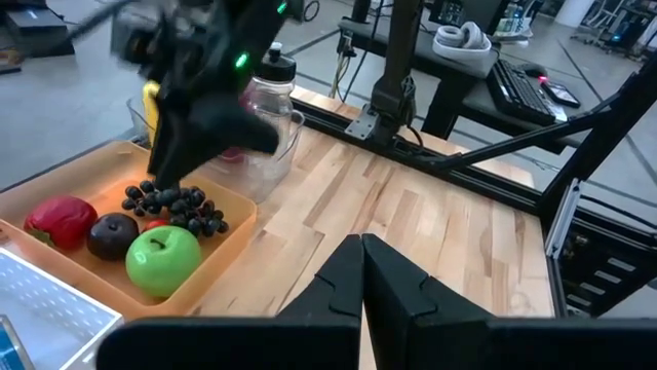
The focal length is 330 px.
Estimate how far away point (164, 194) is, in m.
0.446
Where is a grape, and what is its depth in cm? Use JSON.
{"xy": [128, 205], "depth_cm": 46.9}
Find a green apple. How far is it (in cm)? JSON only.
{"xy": [162, 258], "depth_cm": 35.8}
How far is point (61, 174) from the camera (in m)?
0.443
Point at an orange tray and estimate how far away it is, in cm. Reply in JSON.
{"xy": [94, 178], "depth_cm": 49.2}
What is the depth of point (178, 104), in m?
0.291
